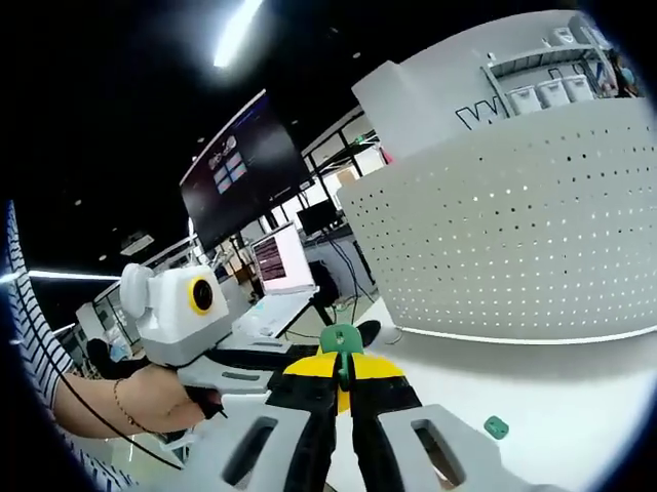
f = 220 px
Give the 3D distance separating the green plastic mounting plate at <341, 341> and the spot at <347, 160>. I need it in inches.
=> About 174.1 inches.
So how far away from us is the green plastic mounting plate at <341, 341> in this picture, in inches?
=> 5.0 inches from the camera.
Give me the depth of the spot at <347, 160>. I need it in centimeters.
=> Roughly 411.4 centimeters from the viewpoint.
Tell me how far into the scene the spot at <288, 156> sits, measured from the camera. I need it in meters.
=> Maybe 0.539 meters.
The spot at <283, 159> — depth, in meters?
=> Its depth is about 0.547 meters.
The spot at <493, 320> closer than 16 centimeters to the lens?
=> No
